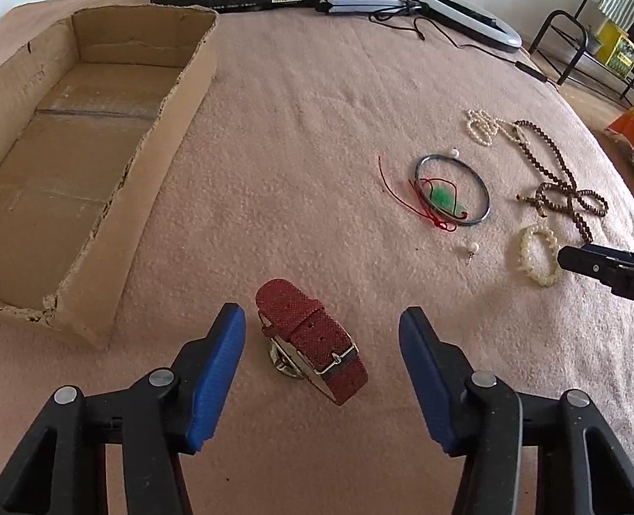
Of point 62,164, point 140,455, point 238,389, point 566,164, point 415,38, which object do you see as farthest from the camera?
point 415,38

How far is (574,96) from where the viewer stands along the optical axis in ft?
4.388

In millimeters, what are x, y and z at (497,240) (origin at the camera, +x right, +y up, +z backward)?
(141, 10, -241)

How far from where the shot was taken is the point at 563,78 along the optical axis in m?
1.318

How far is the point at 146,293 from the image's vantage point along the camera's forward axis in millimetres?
173

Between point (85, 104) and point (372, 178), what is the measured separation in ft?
0.812

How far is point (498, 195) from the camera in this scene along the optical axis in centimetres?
26.5

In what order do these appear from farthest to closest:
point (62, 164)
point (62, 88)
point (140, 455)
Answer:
point (62, 88)
point (62, 164)
point (140, 455)

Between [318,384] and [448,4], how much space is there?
81.0 cm

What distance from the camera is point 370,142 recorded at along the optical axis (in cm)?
26.1

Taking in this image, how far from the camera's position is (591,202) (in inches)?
11.99

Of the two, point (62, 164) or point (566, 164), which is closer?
point (62, 164)

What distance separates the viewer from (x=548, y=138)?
1.101 ft

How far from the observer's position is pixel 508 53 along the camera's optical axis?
47.3 centimetres

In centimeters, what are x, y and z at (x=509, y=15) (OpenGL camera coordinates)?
(119.2, 144.5, -143.2)

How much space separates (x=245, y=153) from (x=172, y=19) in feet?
0.481

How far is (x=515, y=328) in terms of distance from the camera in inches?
8.16

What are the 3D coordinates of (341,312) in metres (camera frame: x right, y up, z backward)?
(0.014, -0.031, -0.191)

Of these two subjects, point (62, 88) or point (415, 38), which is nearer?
point (62, 88)

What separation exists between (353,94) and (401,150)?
0.078m

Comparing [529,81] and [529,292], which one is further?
[529,81]

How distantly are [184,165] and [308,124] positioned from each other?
10.4cm

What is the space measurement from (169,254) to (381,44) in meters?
0.357
